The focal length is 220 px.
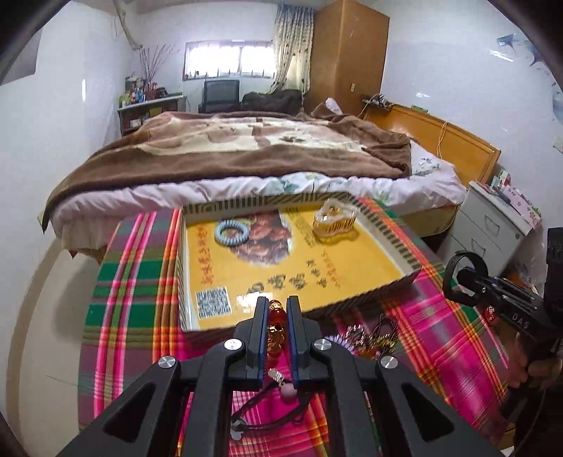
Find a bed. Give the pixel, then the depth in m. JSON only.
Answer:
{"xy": [246, 154], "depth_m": 0.743}

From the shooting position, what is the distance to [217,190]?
0.550 metres

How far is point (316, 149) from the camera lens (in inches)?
36.15

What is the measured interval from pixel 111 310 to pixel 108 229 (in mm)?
409

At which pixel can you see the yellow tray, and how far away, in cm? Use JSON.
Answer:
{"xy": [352, 260], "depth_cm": 31.2}

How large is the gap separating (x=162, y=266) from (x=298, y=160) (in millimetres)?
668

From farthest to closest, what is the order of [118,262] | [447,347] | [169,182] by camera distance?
[169,182] → [118,262] → [447,347]

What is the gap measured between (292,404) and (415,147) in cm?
149.9

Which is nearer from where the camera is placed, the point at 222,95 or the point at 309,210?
the point at 309,210

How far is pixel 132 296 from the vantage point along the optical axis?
22.6cm

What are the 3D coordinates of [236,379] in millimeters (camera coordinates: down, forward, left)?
(44, 61, 14)

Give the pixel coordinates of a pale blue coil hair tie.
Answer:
(231,233)

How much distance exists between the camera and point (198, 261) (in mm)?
282

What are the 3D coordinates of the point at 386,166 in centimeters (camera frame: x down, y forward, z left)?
(-38.3, 90.2, -51.7)

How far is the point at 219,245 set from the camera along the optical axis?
31.0 cm

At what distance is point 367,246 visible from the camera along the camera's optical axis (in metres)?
0.343

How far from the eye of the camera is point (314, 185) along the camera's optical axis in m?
0.611

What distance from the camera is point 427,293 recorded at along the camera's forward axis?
0.275 m

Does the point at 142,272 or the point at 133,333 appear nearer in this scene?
the point at 133,333

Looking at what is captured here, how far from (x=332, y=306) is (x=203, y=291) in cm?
15.1
